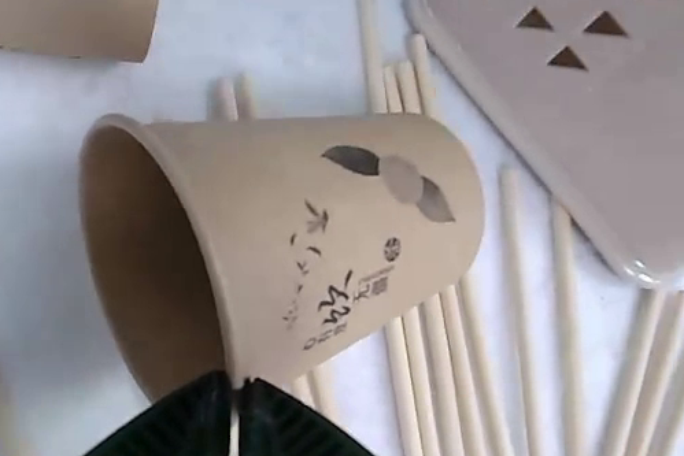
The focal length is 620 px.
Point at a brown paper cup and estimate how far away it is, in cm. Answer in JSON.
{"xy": [255, 245], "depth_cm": 12.9}
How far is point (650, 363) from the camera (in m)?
0.225
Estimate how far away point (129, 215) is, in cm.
17.3
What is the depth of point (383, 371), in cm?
20.3
